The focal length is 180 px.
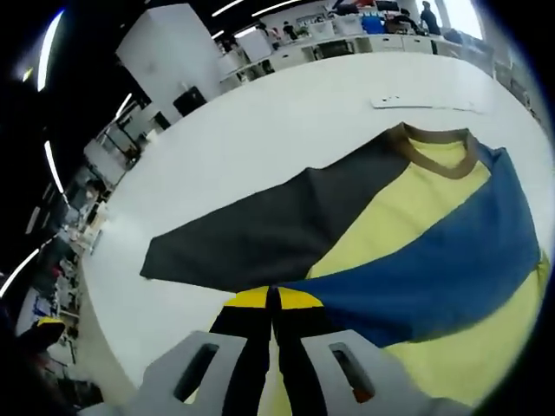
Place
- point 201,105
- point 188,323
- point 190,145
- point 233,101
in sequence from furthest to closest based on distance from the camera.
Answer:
point 201,105
point 233,101
point 190,145
point 188,323

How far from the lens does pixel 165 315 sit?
7.72 inches

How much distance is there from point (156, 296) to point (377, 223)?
0.32 m

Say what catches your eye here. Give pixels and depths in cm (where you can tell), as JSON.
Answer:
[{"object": "blue sleeve", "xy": [442, 269]}, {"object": "white tabletop", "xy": [260, 130], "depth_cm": 36.6}]

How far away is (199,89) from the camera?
2.06m

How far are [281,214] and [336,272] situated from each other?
0.09 metres

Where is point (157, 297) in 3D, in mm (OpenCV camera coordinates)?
(-183, 141, 222)

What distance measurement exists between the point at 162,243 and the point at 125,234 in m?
0.28

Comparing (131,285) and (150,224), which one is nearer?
(131,285)

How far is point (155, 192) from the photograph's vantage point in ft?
1.48

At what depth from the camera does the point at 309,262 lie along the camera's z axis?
0.16 meters

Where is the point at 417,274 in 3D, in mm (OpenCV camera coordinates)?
(113, 52, 105)

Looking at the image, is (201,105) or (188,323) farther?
(201,105)

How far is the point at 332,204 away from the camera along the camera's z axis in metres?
0.19

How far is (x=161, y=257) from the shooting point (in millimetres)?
263

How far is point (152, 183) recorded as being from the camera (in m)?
0.52

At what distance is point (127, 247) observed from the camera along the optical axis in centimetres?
36.7

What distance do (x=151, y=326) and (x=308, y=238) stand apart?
10.74 inches
